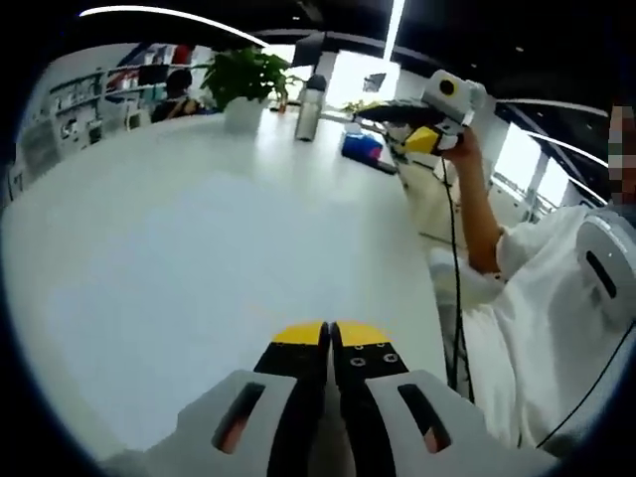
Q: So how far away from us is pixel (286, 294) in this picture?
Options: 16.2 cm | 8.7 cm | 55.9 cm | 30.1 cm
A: 16.2 cm
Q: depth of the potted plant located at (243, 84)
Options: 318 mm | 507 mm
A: 507 mm
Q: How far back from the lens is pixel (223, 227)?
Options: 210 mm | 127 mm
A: 210 mm
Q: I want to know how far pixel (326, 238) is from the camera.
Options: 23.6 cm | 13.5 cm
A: 23.6 cm
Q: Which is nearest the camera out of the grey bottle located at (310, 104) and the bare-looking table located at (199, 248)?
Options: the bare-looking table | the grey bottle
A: the bare-looking table
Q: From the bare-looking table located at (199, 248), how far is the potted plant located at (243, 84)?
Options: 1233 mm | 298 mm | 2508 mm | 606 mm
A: 606 mm
